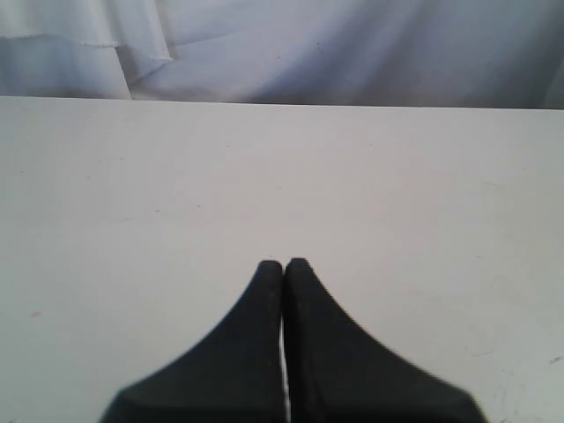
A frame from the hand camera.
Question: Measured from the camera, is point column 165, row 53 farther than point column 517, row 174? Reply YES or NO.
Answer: YES

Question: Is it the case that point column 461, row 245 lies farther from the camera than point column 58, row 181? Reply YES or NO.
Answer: NO

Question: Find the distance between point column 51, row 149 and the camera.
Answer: 566 mm

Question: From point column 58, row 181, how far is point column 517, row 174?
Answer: 528 mm

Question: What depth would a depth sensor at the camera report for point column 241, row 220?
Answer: 438 mm

